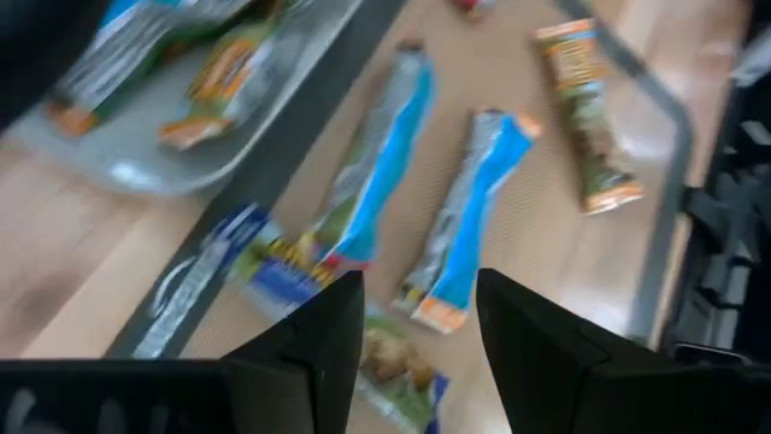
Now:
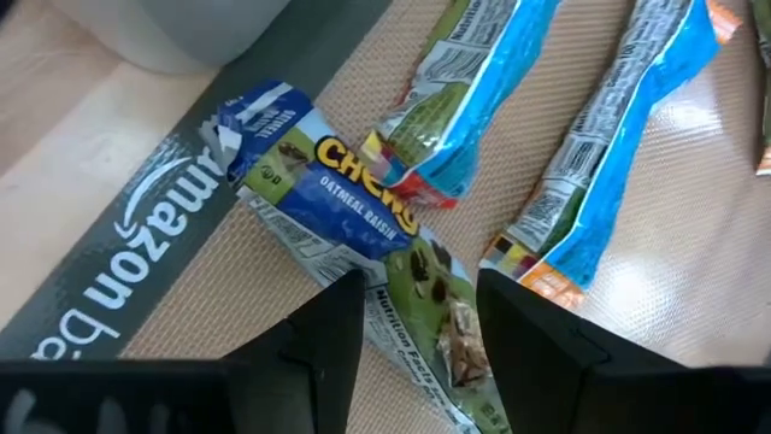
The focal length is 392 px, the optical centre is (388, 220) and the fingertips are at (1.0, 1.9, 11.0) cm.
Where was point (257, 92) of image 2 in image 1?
[235, 213]
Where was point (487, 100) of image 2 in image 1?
[375, 201]
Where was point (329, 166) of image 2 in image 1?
[278, 256]
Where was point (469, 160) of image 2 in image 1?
[370, 238]
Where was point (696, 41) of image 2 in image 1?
[511, 143]
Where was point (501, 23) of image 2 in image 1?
[379, 154]
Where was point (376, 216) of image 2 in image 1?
[306, 284]
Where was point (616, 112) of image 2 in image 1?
[466, 193]
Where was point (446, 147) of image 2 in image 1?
[350, 235]
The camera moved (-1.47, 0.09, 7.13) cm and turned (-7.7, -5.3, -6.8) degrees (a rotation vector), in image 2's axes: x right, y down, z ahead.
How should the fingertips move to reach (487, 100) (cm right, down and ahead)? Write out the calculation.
In image 1: (375, 201)
Lens distortion: small
With the camera's turn undone = (375, 201) rotated by (7.7, 5.3, 6.8) degrees = (417, 148)
Parallax in x = 417 - 487 = -70 px
Pixels from centre = 417 - 388 = 29 px
Depth = (focal length · move right - pixels from centre · move ahead) / parallax = (392 · (-1.47) - 29 · 7.13) / (-70) = (-576.24 - 206.77) / (-70) = -783.01 / (-70) = 11.2 cm
Right of the camera = (x - centre x) · depth / focal length = (487 - 388) · 11.2 / 392 = 2.8 cm
Down from the camera = (y - centre y) · depth / focal length = (100 - 220) · 11.2 / 392 = -3.4 cm
From the fingertips = (right, down, depth) - fingertips = (2.8, -3.4, 11.2) - (1.0, 1.9, 11.0) = (1.8, -5.3, 0.2) cm
Between the fingers? no
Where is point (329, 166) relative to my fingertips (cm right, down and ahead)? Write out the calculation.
In image 1: (278, 256)
Lens distortion: small
With the camera's turn undone = (278, 256) rotated by (7.7, 5.3, 6.8) degrees = (316, 192)
Parallax in y = 192 - 166 = 26 px
Pixels from centre = 192 - 220 = -28 px
Depth = (focal length · move down - pixels from centre · move ahead) / parallax = (392 · 0.09 - (-28) · 7.13) / 26 = (35.28 - (-199.64)) / 26 = 234.92 / 26 = 9.0 cm
Right of the camera = (x - centre x) · depth / focal length = (329 - 388) · 9.0 / 392 = -1.4 cm
Down from the camera = (y - centre y) · depth / focal length = (166 - 220) · 9.0 / 392 = -1.2 cm
From the fingertips = (right, down, depth) - fingertips = (-1.4, -1.2, 9.0) - (1.0, 1.9, 11.0) = (-2.4, -3.1, -2.0) cm
Between the fingers? no
